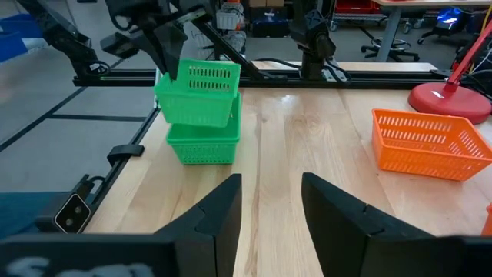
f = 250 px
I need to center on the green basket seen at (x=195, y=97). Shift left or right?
Left

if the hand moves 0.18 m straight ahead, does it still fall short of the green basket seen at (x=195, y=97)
Yes

